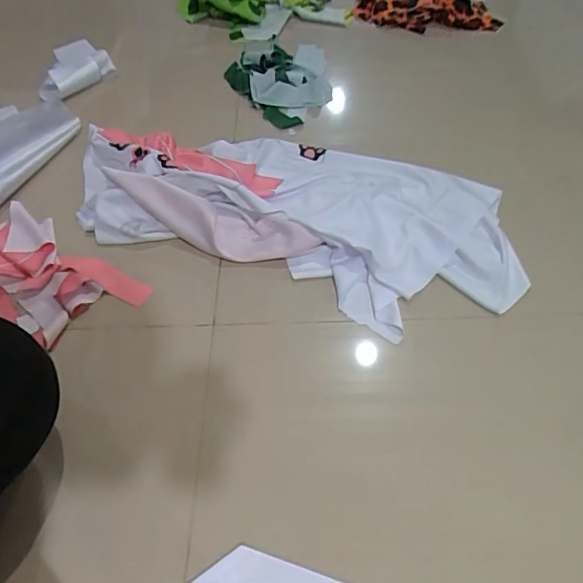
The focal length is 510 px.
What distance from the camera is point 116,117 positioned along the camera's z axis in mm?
1122

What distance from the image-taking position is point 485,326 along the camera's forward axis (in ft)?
1.742

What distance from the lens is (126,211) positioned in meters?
0.625

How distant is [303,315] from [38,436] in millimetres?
280

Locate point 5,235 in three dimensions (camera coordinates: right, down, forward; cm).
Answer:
(-35.9, -7.0, 63.9)

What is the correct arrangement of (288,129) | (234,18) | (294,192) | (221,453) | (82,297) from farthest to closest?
(234,18) > (288,129) > (294,192) > (82,297) > (221,453)

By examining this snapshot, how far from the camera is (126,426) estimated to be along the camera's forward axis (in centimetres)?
49.7

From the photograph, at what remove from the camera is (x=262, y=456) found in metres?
0.484

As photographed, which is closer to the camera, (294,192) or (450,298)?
(450,298)

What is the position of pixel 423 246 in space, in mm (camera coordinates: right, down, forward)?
(151, -51, 583)

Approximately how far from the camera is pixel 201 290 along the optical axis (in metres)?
0.584

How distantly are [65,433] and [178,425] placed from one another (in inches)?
4.29

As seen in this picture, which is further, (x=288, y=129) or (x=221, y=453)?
(x=288, y=129)

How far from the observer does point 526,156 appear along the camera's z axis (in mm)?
1460

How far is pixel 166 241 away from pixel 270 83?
0.334 meters

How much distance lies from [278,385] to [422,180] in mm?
313

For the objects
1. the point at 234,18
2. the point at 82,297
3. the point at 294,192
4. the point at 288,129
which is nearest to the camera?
the point at 82,297

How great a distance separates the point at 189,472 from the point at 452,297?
0.319 metres

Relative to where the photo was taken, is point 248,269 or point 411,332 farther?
point 248,269

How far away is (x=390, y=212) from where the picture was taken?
0.605 m

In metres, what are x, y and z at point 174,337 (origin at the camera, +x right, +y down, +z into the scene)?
(-0.127, 0.050, 0.552)

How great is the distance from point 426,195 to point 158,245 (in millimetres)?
332

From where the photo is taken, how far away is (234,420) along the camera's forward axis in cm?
49.1
